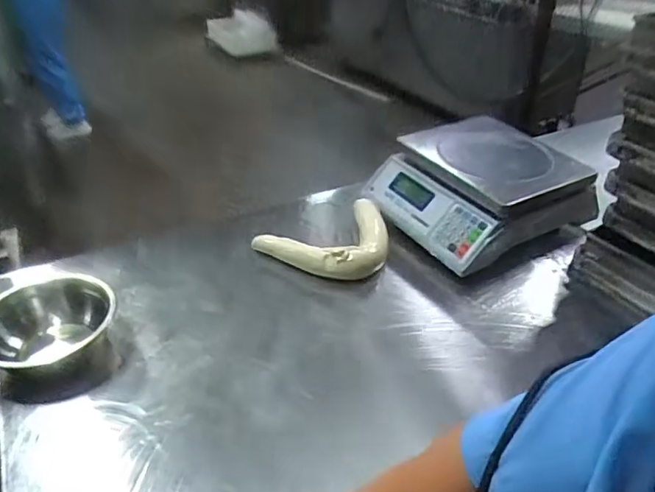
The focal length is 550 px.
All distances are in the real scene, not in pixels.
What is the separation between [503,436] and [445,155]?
0.728 m

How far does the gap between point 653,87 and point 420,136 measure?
38.7 centimetres

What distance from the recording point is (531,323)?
78.0cm

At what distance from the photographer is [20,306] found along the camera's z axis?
71.0cm

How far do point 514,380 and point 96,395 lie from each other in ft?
1.771

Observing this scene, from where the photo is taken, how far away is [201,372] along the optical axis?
716 mm

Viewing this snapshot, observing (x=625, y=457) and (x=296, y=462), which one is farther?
(x=296, y=462)

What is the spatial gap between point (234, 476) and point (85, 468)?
0.243 meters

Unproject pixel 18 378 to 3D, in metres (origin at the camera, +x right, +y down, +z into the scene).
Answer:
(-0.373, 0.160, 0.657)

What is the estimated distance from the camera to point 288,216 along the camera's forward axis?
3.320ft

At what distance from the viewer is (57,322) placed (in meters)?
0.755

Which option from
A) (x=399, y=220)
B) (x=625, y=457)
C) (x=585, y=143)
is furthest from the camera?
(x=585, y=143)

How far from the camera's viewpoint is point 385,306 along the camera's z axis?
811 mm

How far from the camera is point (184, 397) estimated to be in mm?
678

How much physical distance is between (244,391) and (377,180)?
1.658ft

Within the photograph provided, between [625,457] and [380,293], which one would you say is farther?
[380,293]

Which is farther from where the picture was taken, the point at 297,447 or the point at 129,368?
the point at 129,368

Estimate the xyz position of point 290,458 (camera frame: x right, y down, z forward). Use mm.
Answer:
(-42, 238, 610)

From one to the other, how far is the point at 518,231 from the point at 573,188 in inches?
4.70

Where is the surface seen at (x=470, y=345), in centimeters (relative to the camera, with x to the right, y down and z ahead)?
(19.7, 13.7, 75.1)

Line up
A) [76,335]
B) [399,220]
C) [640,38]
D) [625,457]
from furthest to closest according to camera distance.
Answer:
1. [399,220]
2. [76,335]
3. [640,38]
4. [625,457]

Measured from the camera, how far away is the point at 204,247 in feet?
3.072

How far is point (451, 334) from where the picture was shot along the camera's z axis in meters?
0.764
